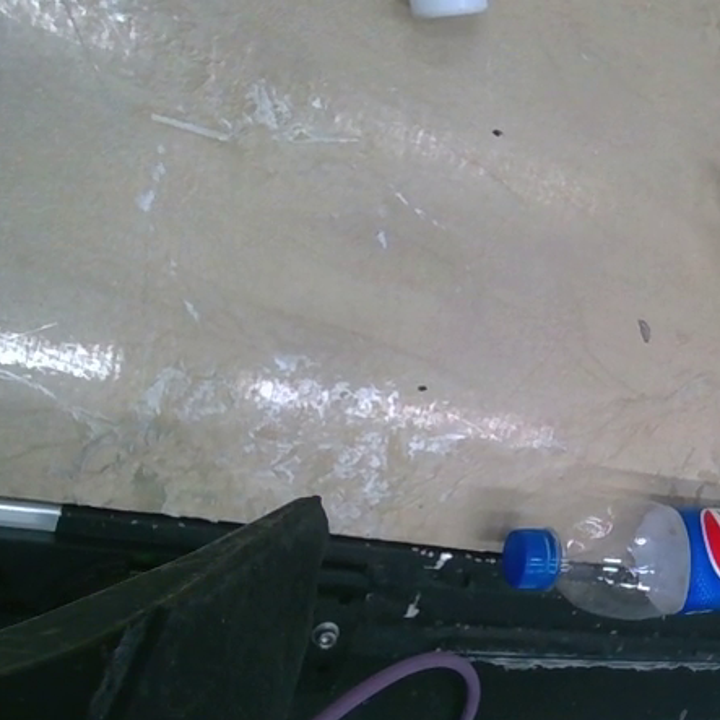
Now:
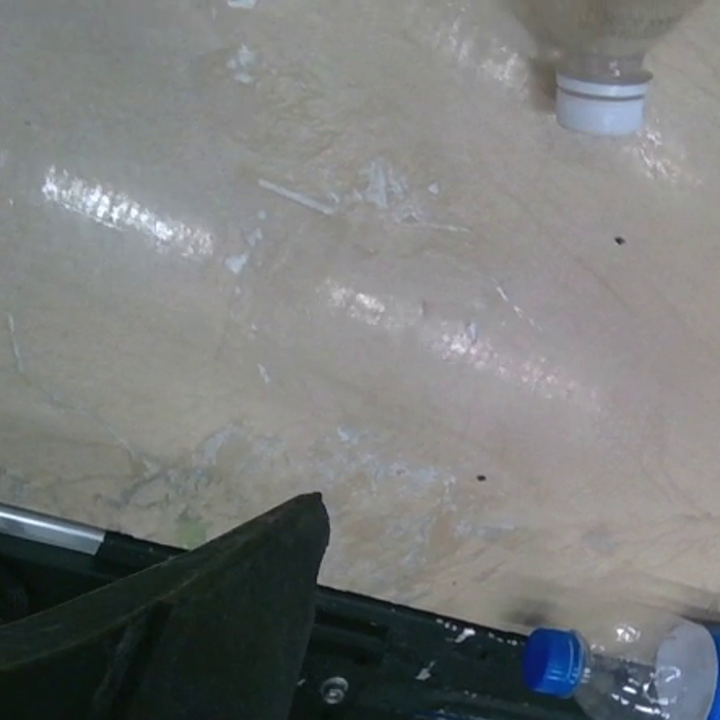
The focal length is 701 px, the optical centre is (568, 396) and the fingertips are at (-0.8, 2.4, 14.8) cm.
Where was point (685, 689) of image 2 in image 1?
[661, 559]
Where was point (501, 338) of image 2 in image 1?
[410, 243]
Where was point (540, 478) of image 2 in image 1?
[478, 381]
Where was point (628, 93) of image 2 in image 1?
out of view
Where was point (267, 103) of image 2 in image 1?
[145, 38]
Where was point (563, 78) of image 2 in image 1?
out of view
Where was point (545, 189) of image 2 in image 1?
[419, 92]
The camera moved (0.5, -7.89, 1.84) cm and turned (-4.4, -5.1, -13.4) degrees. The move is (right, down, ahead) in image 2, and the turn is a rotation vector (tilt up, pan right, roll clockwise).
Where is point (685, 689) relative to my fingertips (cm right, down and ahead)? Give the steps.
Match in image 1: (661, 559)
Lens distortion: small
Corrected for the turn = (661, 559) rotated by (4.4, 5.1, 13.4) degrees = (689, 530)
Shift in y = 530 − 689 = -159 px
Pixels from centre = 530 − 396 = 134 px
Depth = (focal length × move down − pixels from centre × move ahead) ÷ shift = (701 × (-7.89) − 134 × 1.84) ÷ (-159) = (-5530.89 − 246.56) ÷ (-159) = -5777.45 ÷ (-159) = 36.3 cm
Right of the camera ≈ 6.1 cm
Down from the camera ≈ 15.4 cm
From the fingertips = (right, down, depth) − fingertips = (6.1, 15.4, 36.3) − (-0.8, 2.4, 14.8) = (6.9, 13.0, 21.5) cm
Is that point where the fingertips would close? no
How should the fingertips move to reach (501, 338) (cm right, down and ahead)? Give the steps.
Match in image 1: (410, 243)
Lens distortion: small
Corrected for the turn = (410, 243) rotated by (4.4, 5.1, 13.4) degrees = (517, 163)
Shift in y = 163 − 338 = -175 px
Pixels from centre = 163 − 396 = -233 px
Depth = (focal length × move down − pixels from centre × move ahead) ÷ shift = (701 × (-7.89) − (-233) × 1.84) ÷ (-175) = (-5530.89 − (-428.72)) ÷ (-175) = -5102.17 ÷ (-175) = 29.2 cm
Right of the camera = (x − centre x) × depth ÷ focal length = (501 − 568) × 29.2 ÷ 701 = -2.8 cm
Down from the camera = (y − centre y) × depth ÷ focal length = (338 − 396) × 29.2 ÷ 701 = -2.4 cm
From the fingertips = (right, down, depth) − fingertips = (-2.8, -2.4, 29.2) − (-0.8, 2.4, 14.8) = (-2.0, -4.8, 14.4) cm
Is that point where the fingertips would close? no
